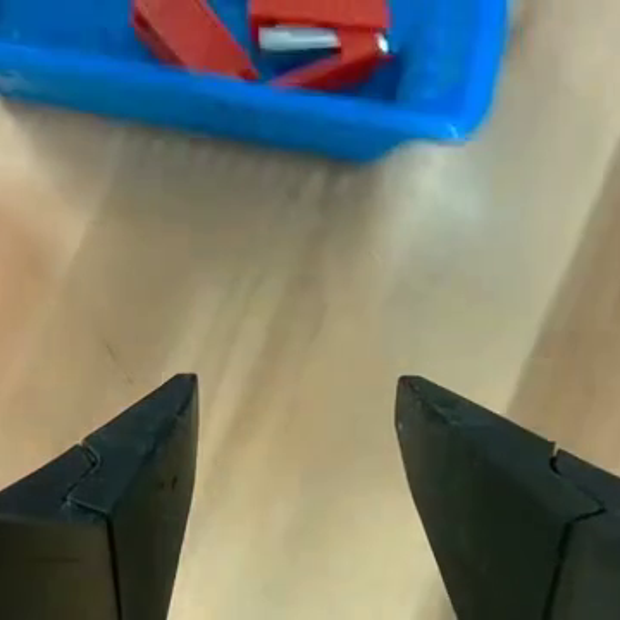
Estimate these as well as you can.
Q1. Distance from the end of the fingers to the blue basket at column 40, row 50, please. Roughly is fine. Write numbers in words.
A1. Four inches.

